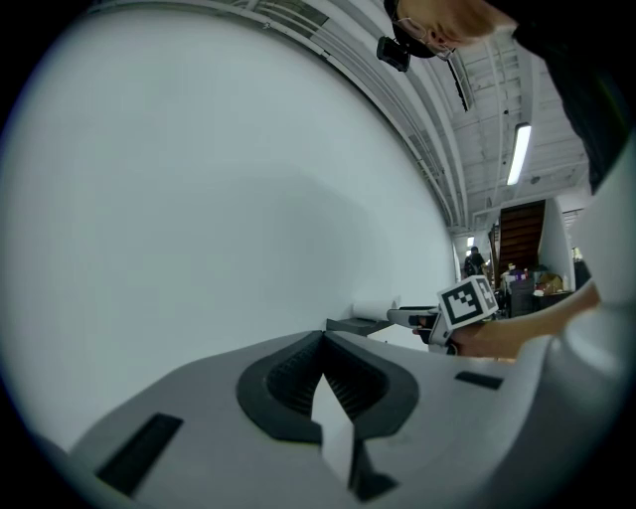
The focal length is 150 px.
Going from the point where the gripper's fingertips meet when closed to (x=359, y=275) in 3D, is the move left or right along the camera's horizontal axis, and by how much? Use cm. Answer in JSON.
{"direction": "right", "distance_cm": 10.7}

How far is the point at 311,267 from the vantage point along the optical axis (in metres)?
0.309

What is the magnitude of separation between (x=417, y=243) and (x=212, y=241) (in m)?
1.020

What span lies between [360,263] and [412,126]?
5.230 ft

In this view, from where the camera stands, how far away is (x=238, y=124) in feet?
0.791

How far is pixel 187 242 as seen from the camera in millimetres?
177

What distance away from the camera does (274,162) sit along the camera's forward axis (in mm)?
288

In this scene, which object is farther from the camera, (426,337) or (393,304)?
(393,304)

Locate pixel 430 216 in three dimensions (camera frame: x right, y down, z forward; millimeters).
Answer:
(1213, -411, 1365)

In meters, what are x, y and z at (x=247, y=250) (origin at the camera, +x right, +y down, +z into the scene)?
(-0.115, -0.007, 0.234)

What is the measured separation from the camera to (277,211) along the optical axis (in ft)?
0.911

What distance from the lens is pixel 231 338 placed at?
0.640ft

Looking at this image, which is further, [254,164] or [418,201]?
[418,201]

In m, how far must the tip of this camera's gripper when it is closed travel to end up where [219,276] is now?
0.181

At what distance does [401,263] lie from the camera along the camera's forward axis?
61.9cm

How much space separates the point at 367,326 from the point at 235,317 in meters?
0.243

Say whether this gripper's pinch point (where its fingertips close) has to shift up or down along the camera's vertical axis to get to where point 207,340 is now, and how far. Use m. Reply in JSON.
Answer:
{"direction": "down", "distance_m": 0.073}

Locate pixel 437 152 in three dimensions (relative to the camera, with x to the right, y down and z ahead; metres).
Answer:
(1.255, -1.068, 1.139)

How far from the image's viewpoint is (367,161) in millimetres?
572

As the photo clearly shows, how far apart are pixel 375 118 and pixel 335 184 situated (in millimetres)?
1016

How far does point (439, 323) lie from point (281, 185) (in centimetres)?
39.6

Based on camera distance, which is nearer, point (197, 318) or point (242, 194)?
point (197, 318)

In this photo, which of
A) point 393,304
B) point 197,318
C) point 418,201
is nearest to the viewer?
point 197,318

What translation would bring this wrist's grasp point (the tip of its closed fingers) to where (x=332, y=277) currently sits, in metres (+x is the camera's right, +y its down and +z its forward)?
(0.026, 0.001, 0.232)

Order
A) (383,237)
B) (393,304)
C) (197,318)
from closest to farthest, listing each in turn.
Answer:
(197,318) < (393,304) < (383,237)

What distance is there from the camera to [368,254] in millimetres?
449

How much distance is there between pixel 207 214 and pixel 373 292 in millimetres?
457
